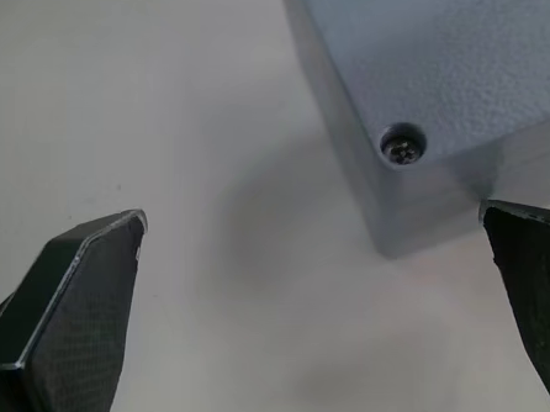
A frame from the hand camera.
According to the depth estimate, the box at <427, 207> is 10.2 cm from the camera.
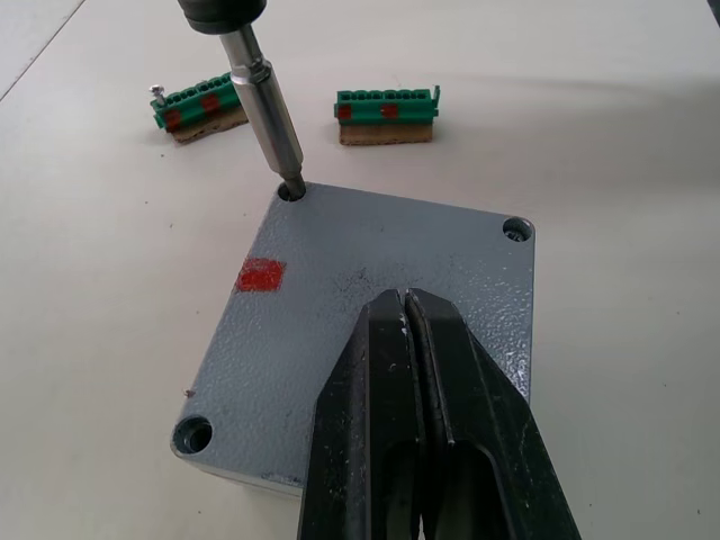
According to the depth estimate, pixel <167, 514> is 12.0 cm from the camera.
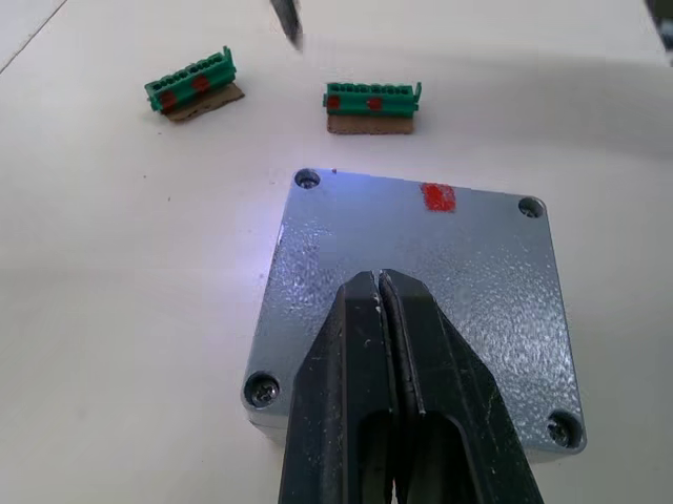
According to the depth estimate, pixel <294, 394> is 7.0 cm from the camera.
